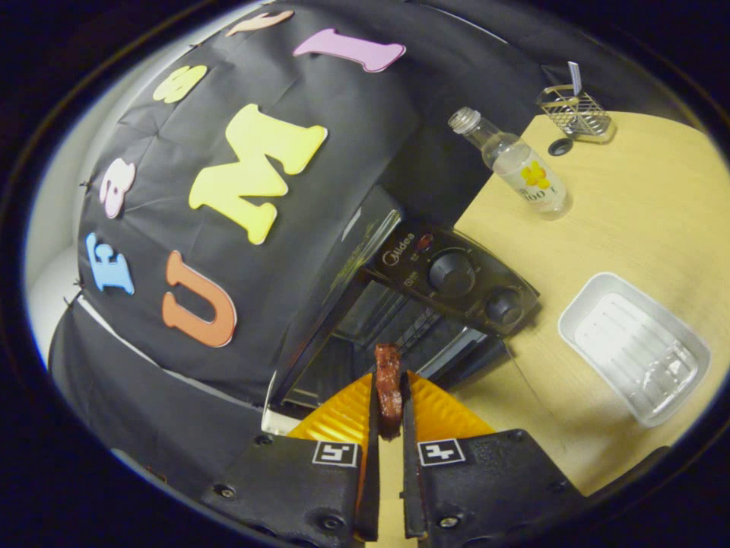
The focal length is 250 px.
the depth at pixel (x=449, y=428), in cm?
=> 7.5 centimetres
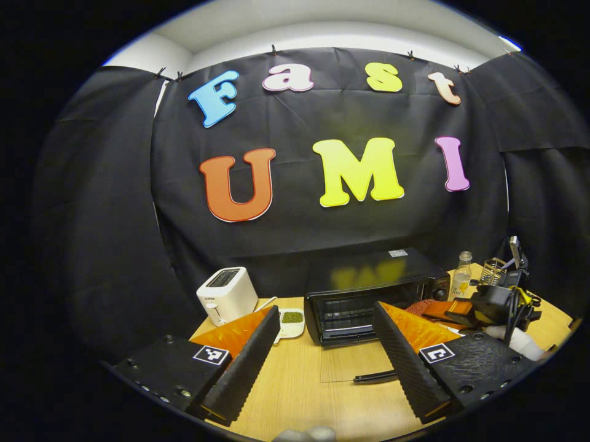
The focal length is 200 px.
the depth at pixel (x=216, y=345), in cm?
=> 8.1 centimetres
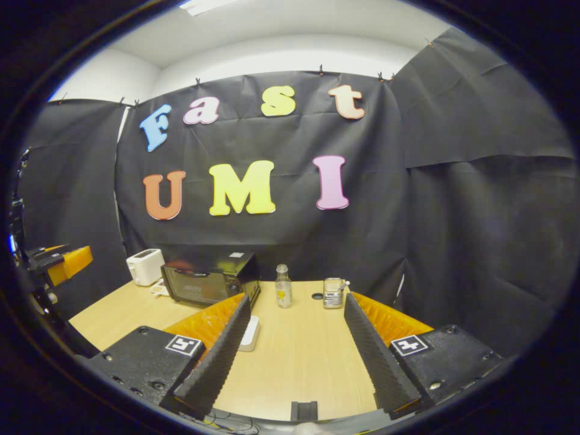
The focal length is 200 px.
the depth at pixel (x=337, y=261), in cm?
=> 101.8 centimetres
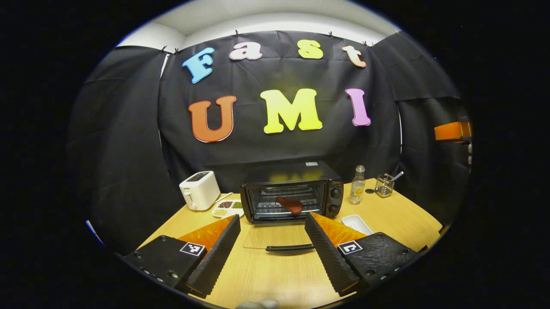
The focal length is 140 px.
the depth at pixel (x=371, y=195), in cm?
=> 51.0 centimetres
